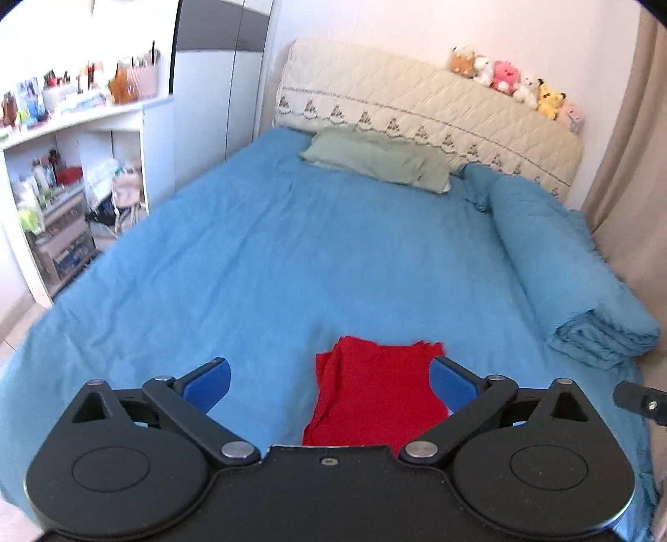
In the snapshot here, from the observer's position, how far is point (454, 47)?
118.1 cm

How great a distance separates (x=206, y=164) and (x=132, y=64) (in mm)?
627

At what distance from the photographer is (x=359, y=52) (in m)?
1.269

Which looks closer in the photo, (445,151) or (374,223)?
(374,223)

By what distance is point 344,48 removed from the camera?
1.270 metres

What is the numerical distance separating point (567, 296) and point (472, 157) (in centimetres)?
111.8

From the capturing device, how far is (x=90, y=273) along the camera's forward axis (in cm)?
54.6

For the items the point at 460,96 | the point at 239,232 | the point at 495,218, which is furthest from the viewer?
the point at 460,96

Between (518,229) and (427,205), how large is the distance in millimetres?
384

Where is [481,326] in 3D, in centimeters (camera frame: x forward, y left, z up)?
(68.4, -36.9, -9.1)

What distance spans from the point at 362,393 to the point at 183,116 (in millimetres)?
1163

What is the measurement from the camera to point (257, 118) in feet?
5.249

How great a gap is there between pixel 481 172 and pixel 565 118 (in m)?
0.722

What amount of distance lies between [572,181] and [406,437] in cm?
183.2

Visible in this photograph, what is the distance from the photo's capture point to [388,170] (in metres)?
1.248

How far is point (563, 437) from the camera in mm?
53

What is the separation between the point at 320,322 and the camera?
609 mm

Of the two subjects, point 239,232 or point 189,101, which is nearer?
point 239,232

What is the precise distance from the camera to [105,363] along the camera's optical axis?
0.422 metres

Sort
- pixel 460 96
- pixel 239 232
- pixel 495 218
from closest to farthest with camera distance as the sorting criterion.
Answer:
1. pixel 239 232
2. pixel 495 218
3. pixel 460 96

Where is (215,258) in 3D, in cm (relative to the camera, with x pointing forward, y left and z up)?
(69.1, 27.1, 7.2)

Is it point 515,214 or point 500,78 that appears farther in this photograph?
point 500,78

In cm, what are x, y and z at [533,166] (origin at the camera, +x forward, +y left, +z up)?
(137.3, -116.0, 70.1)
